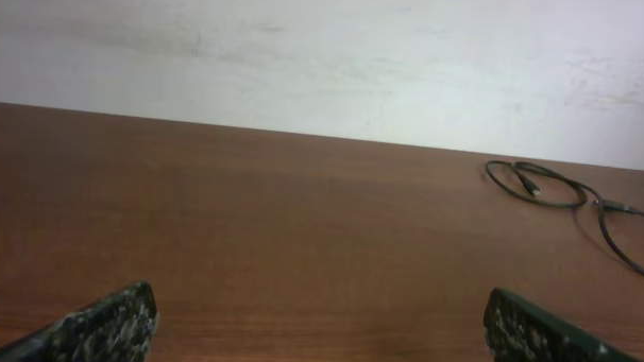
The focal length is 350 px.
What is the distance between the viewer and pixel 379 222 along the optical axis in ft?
1.389

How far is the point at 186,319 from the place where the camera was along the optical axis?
27.6 centimetres

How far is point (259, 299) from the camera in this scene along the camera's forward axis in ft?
0.990

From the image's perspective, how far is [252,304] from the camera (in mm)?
296

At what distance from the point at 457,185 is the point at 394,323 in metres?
0.301

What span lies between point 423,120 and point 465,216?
0.225 m

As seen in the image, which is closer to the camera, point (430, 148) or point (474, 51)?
point (474, 51)

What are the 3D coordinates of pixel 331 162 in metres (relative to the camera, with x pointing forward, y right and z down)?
(0.541, 0.014, -0.028)

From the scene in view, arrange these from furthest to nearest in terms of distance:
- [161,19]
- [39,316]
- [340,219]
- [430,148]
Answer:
[430,148], [161,19], [340,219], [39,316]

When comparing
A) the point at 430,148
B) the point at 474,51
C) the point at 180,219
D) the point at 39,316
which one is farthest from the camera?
the point at 430,148

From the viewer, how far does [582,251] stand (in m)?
0.425

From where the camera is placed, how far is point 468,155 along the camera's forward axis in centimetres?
64.3

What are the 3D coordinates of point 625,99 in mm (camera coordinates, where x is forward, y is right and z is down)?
(614, 553, -149)

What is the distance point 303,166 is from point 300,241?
171 millimetres

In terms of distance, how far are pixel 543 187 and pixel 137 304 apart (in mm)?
639

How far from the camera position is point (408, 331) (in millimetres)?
293

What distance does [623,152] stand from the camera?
0.670 metres

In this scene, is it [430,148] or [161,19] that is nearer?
[161,19]

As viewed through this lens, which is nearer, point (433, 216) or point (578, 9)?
point (433, 216)

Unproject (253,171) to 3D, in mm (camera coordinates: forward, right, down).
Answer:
(490, -97, -14)

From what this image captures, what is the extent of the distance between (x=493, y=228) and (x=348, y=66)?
334mm

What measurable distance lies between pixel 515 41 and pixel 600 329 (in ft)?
1.455

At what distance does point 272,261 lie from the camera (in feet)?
1.125
